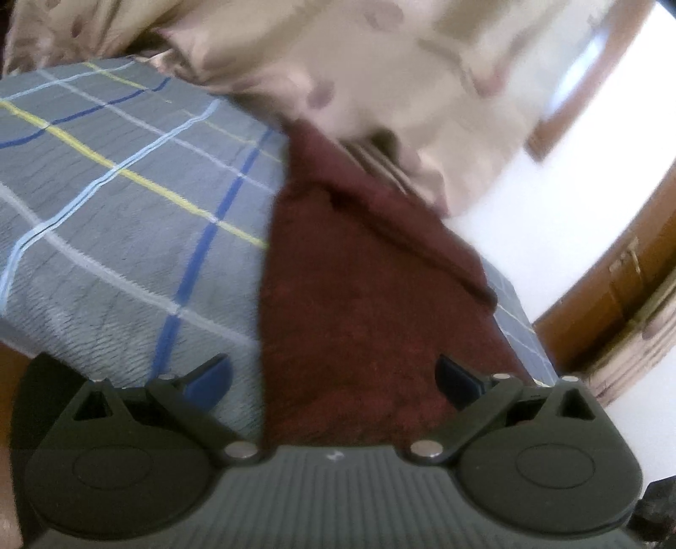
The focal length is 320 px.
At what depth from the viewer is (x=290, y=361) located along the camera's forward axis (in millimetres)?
183

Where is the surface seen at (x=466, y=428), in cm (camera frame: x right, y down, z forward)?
(3.2, 3.6, 6.6)

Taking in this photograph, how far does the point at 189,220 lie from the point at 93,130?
0.533ft

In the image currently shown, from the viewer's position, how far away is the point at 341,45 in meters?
0.51

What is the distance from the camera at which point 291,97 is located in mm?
532

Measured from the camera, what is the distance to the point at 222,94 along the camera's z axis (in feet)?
1.53

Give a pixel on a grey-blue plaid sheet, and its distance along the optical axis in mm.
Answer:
(118, 203), 186 mm

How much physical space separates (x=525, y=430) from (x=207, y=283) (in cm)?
19.0

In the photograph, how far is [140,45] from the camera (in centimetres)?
39.1

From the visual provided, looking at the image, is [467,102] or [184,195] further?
[467,102]

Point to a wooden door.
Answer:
(613, 275)

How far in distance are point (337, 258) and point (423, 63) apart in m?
0.47

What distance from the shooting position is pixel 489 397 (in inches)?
3.13

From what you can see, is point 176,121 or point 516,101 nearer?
point 176,121

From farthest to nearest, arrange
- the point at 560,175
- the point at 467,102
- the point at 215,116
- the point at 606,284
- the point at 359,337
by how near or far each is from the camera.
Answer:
the point at 606,284 > the point at 560,175 > the point at 467,102 > the point at 215,116 > the point at 359,337

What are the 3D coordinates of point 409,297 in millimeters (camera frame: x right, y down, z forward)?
(78, 18, 329)

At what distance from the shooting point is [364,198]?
0.39m

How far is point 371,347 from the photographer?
0.744ft

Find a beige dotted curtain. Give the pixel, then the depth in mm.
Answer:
[338,63], 531 mm

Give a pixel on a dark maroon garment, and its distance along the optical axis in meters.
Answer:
(363, 304), 0.261 meters

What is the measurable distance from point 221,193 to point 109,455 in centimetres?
27.3
